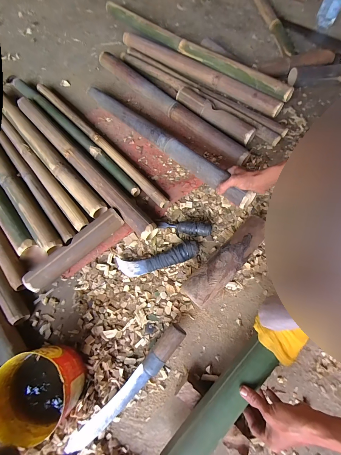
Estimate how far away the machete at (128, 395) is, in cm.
46.4
